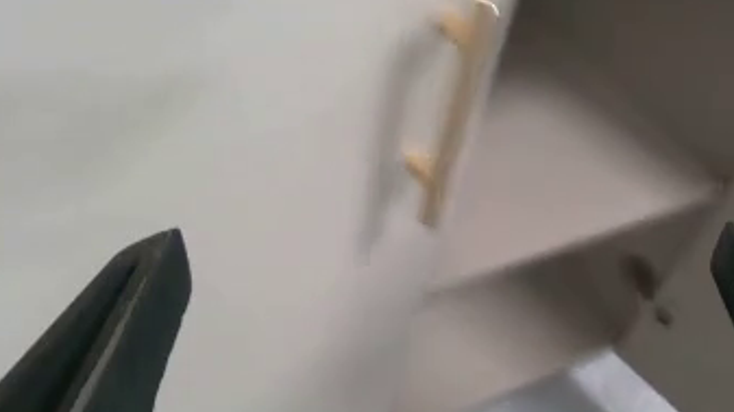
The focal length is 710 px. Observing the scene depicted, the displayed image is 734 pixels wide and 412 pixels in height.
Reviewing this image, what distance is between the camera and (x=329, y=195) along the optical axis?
38.9cm

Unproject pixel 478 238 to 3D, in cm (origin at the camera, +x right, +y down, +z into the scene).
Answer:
(9.8, 3.0, 62.3)

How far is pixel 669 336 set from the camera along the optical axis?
0.837 metres

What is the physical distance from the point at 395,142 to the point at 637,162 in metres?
0.436

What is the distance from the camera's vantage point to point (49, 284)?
334 millimetres

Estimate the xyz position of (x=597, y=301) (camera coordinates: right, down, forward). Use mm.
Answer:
(310, 129, 929)

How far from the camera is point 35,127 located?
0.277 metres

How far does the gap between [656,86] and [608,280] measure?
0.261 metres

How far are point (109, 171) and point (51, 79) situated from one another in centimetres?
5.1

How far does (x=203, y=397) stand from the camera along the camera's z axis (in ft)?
1.552

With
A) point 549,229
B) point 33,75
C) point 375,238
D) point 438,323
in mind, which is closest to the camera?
point 33,75

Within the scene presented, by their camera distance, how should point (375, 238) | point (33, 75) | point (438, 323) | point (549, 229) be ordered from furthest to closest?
point (438, 323) > point (549, 229) > point (375, 238) > point (33, 75)

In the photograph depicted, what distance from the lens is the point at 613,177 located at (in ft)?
2.325

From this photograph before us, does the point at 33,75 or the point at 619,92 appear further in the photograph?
the point at 619,92

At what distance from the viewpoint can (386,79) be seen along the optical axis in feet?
1.145

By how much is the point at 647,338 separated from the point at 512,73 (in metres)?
0.373

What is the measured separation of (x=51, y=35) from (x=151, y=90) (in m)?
0.044

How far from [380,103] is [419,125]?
0.034 m

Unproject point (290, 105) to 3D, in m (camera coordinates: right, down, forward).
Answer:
(-0.034, -0.045, 0.331)

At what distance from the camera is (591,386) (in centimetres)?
101.7

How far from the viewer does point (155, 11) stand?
0.269m

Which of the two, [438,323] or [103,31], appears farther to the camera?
[438,323]

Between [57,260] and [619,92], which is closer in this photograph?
[57,260]
